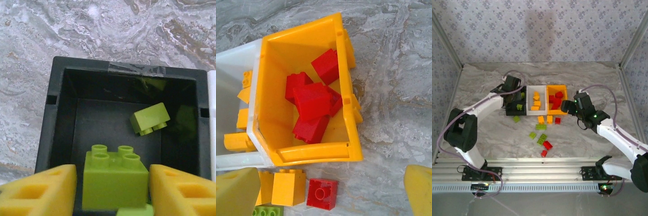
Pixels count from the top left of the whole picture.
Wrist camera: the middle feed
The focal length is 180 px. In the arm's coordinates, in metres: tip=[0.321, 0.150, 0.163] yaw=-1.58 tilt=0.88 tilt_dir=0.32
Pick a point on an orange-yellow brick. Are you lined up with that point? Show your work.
Orange-yellow brick: at (289, 186)
Where the gripper would land if lowered straight down: (374, 175)
Offset right in the image ~ -0.102 m
Offset up in the image ~ -0.011 m
Image right, in the arm's axes = (cos(yaw), sin(yaw)) = (cos(-1.58), sin(-1.58)) = (-0.009, -1.000)
Image up, in the arm's axes = (-sin(yaw), cos(yaw)) = (1.000, -0.009)
Move = offset right * image right + offset up * image up = -0.102 * (-0.009, -1.000) + (-0.011) * (1.000, -0.009) = (-0.010, 0.102) m
Goal = tip + move = (0.321, 0.150) + (-0.010, 0.102) = (0.311, 0.252) m
Length of the move = sqrt((-0.010)**2 + 0.102**2) = 0.102 m
Lined up (within 0.02 m)? 0.102 >= 0.02, so no
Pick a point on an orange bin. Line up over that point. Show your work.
Orange bin: at (316, 153)
Where the gripper would land if lowered straight down: (374, 175)
Offset right in the image ~ -0.060 m
Offset up in the image ~ 0.026 m
Image right, in the arm's axes = (cos(yaw), sin(yaw)) = (cos(-1.58), sin(-1.58)) = (-0.009, -1.000)
Image up, in the arm's axes = (-sin(yaw), cos(yaw)) = (1.000, -0.009)
Move = offset right * image right + offset up * image up = -0.060 * (-0.009, -1.000) + 0.026 * (1.000, -0.009) = (0.027, 0.060) m
Goal = tip + move = (0.321, 0.150) + (0.027, 0.060) = (0.348, 0.210) m
Length of the move = sqrt(0.027**2 + 0.060**2) = 0.066 m
Lined up before moving (within 0.02 m)? 0.066 >= 0.02, so no
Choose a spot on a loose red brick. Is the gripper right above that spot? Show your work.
Loose red brick: at (321, 193)
Where the gripper would land if lowered straight down: (374, 175)
Offset right in the image ~ -0.064 m
Offset up in the image ~ -0.020 m
Image right, in the arm's axes = (cos(yaw), sin(yaw)) = (cos(-1.58), sin(-1.58)) = (-0.009, -1.000)
Image up, in the arm's axes = (-sin(yaw), cos(yaw)) = (1.000, -0.009)
Move = offset right * image right + offset up * image up = -0.064 * (-0.009, -1.000) + (-0.020) * (1.000, -0.009) = (-0.019, 0.064) m
Goal = tip + move = (0.321, 0.150) + (-0.019, 0.064) = (0.302, 0.214) m
Length of the move = sqrt((-0.019)**2 + 0.064**2) = 0.067 m
Lined up (within 0.02 m)? 0.067 >= 0.02, so no
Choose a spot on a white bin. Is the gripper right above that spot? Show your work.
White bin: at (216, 103)
Where the gripper would land if lowered straight down: (374, 175)
Offset right in the image ~ -0.237 m
Offset up in the image ~ 0.116 m
Image right, in the arm's axes = (cos(yaw), sin(yaw)) = (cos(-1.58), sin(-1.58)) = (-0.009, -1.000)
Image up, in the arm's axes = (-sin(yaw), cos(yaw)) = (1.000, -0.009)
Move = offset right * image right + offset up * image up = -0.237 * (-0.009, -1.000) + 0.116 * (1.000, -0.009) = (0.118, 0.236) m
Goal = tip + move = (0.321, 0.150) + (0.118, 0.236) = (0.439, 0.386) m
Length of the move = sqrt(0.118**2 + 0.236**2) = 0.264 m
Lined up (within 0.02 m)? 0.264 >= 0.02, so no
